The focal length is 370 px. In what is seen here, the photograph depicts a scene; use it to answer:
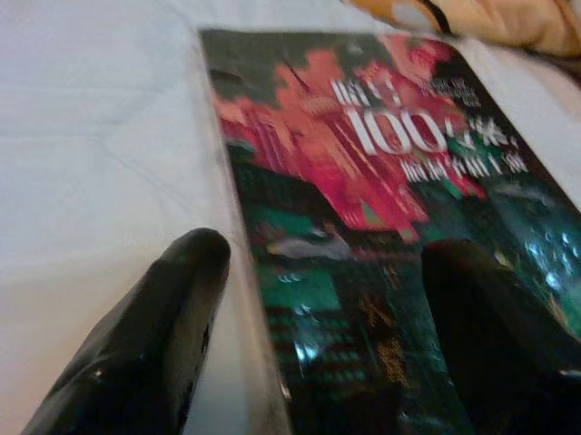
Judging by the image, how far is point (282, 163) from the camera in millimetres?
137

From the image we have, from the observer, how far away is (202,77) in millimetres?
163

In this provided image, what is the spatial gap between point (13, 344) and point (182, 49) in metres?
0.141

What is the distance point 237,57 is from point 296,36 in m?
0.042

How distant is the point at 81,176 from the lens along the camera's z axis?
12.3 cm

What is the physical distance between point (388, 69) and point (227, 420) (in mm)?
179

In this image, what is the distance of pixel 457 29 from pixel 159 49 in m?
0.208

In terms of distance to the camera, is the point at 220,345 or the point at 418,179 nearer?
the point at 220,345

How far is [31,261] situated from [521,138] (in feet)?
0.707

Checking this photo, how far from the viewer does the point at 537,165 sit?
177 mm

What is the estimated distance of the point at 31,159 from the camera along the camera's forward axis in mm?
122

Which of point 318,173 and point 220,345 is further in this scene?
point 318,173

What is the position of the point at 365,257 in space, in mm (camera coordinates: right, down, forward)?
(23, 13, 121)

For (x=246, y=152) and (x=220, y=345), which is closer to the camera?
(x=220, y=345)

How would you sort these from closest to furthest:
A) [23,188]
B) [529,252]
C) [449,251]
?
[449,251], [23,188], [529,252]

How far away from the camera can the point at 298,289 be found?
109 mm

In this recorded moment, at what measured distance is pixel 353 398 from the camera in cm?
9.5

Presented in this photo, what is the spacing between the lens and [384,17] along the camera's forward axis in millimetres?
248

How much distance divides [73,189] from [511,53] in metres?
0.291

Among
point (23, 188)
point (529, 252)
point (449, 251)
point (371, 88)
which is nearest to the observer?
point (449, 251)

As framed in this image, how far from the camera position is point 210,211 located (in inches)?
4.88

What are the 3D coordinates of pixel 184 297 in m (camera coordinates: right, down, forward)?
(-0.021, 0.015, 0.069)

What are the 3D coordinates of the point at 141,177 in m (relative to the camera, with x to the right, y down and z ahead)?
(-0.053, -0.015, 0.128)
